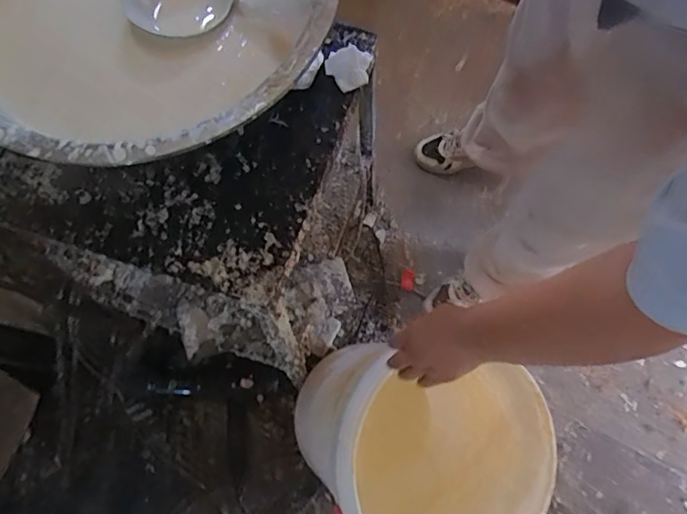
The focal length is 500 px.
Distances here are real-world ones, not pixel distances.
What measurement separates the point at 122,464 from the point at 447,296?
732 millimetres

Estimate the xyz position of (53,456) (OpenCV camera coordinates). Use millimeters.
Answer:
(-545, 376, 997)

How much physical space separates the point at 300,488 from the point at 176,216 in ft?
2.06

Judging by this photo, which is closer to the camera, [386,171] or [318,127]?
[318,127]

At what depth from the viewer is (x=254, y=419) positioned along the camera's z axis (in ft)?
3.30

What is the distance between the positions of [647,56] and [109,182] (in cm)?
59.6

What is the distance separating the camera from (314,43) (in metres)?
0.49

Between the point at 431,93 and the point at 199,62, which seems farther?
the point at 431,93

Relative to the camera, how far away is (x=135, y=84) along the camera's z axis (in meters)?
0.53

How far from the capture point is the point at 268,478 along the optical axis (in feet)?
3.22

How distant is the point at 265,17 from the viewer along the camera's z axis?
56.3 cm

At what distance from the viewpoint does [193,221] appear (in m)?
0.61

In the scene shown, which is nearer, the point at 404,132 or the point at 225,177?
the point at 225,177

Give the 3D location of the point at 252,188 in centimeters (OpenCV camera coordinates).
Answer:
(-10.9, -8.5, 61.7)

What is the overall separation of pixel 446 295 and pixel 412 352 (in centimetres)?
51.8

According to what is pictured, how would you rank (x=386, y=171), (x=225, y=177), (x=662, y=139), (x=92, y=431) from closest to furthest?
1. (x=662, y=139)
2. (x=225, y=177)
3. (x=92, y=431)
4. (x=386, y=171)

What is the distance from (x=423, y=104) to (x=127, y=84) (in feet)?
2.82

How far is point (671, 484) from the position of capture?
3.085 feet

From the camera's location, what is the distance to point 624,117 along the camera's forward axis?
0.48m

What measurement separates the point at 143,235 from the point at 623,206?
53.5 centimetres

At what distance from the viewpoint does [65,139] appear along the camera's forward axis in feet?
1.57

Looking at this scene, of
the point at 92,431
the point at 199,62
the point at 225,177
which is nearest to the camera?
the point at 199,62

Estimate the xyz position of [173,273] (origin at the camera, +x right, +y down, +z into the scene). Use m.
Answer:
(-0.192, 0.018, 0.586)
